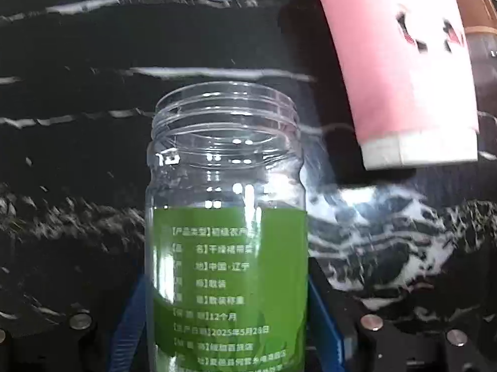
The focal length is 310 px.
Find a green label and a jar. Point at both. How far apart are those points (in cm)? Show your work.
Green label: at (228, 269), depth ≈ 8.1 cm
Jar: at (226, 193), depth ≈ 8.6 cm
Offset across the image ≈ 2.1 cm
Depth offset = 8.6 - 8.1 = 0.5 cm
Straight-line distance = √(offset across the image² + depth offset²) = √(2.1² + 0.5²) = 2.2 cm
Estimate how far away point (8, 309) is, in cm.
14.5
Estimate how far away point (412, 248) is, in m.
0.153
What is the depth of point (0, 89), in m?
0.164
